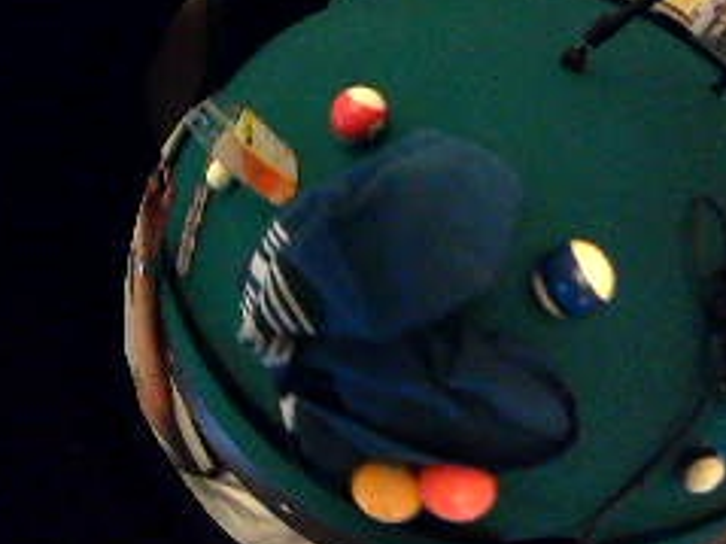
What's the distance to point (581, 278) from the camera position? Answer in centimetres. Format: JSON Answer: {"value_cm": 9.5}
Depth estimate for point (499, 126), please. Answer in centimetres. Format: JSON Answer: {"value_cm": 17.3}
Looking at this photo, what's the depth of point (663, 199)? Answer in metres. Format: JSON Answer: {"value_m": 0.083}
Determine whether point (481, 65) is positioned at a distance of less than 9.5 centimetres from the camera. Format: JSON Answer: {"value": false}
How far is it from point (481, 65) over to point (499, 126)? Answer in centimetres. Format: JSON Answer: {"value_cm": 12.0}
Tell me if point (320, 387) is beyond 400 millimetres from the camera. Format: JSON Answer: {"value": false}
